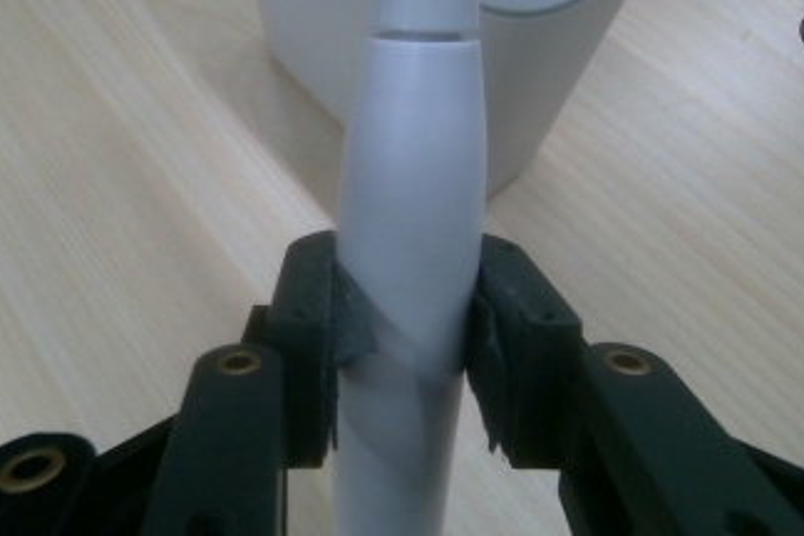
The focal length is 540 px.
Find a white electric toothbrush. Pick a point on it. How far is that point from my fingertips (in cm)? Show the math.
Where the fingertips would meet: pixel (391, 269), depth ≈ 11.2 cm
White electric toothbrush: pixel (413, 157), depth ≈ 7.9 cm
Forward = object depth - fingertip depth = 7.9 - 11.2 = -3.3 cm
Right of the fingertips ≈ 0.1 cm
Down from the fingertips ≈ -1.8 cm
Total distance = √(forward² + right² + down²) = √((-3.3)² + 0.1² + (-1.8)²) = 3.8 cm
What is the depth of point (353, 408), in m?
0.096
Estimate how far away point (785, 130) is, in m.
0.259
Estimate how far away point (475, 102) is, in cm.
8.0
